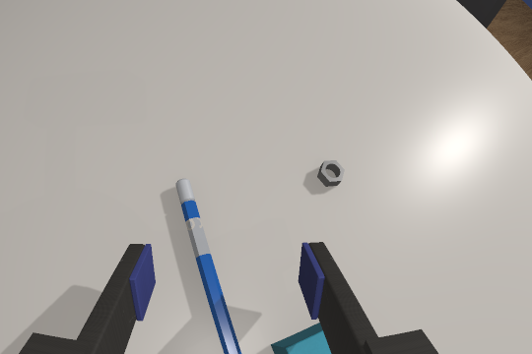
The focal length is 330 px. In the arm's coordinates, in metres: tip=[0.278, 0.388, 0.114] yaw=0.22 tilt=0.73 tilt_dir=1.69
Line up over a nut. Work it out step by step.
Nut: pixel (335, 169)
Spot straight below the gripper: (223, 271)
Offset right in the image ≈ 0.064 m
Offset up in the image ≈ 0.055 m
Image right, in the arm's axes = (cos(yaw), sin(yaw)) = (cos(0.22), sin(0.22)) = (0.976, 0.218)
Image up, in the arm's axes = (-sin(yaw), cos(yaw)) = (-0.218, 0.976)
Move = offset right × image right + offset up × image up = 0.064 × (0.976, 0.218) + 0.055 × (-0.218, 0.976) = (0.050, 0.068) m
Target = tip + move = (0.278, 0.388) + (0.050, 0.068) = (0.328, 0.456) m
Length of the move = √(0.050² + 0.068²) = 0.084 m
Already lined up (within 0.02 m)? 0.084 ≥ 0.02, so no
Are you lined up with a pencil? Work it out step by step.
Pencil: pixel (207, 268)
Spot straight below the gripper: (223, 271)
Offset right in the image ≈ -0.008 m
Offset up in the image ≈ 0.000 m
Image right, in the arm's axes = (cos(yaw), sin(yaw)) = (cos(0.22), sin(0.22)) = (0.976, 0.218)
Image up, in the arm's axes = (-sin(yaw), cos(yaw)) = (-0.218, 0.976)
Move = offset right × image right + offset up × image up = -0.008 × (0.976, 0.218) + 0.000 × (-0.218, 0.976) = (-0.008, -0.002) m
Target = tip + move = (0.278, 0.388) + (-0.008, -0.002) = (0.270, 0.386) m
Length of the move = √((-0.008)² + (-0.002)²) = 0.008 m
Lined up (within 0.02 m)? 0.008 < 0.02, so yes
